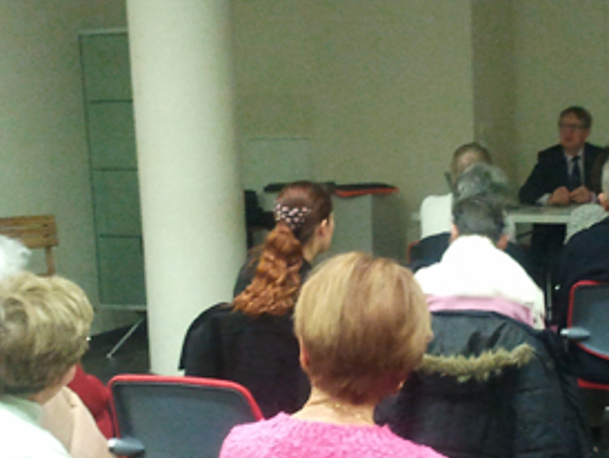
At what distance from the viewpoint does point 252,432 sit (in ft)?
5.39

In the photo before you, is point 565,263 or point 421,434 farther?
point 565,263

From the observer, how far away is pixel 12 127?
6.56 meters

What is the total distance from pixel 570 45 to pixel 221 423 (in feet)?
18.3

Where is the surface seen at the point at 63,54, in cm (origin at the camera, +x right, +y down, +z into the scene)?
(-142, -103, 693)

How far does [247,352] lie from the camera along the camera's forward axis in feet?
9.49

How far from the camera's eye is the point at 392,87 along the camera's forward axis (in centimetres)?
738

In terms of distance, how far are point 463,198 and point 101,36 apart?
13.4 ft

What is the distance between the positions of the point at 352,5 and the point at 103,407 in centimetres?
503

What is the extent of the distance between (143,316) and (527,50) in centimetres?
314

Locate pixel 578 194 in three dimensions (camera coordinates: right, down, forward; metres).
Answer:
(1.53, -0.19, 6.25)

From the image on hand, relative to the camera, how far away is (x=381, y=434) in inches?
63.1

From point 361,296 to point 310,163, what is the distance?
18.9ft

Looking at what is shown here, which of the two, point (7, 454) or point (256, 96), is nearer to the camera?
point (7, 454)

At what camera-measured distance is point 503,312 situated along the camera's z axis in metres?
2.43

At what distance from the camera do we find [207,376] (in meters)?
2.95

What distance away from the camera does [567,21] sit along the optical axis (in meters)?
7.56

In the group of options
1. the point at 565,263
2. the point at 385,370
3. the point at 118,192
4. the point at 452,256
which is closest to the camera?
the point at 385,370

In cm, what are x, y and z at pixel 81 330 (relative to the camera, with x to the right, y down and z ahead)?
(-37, 17, 193)

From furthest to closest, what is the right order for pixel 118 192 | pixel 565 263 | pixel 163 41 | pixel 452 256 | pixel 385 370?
pixel 118 192 > pixel 163 41 > pixel 565 263 > pixel 452 256 > pixel 385 370

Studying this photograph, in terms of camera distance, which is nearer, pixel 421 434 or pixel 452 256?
pixel 421 434

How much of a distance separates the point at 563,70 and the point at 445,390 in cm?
568

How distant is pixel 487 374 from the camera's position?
7.35ft
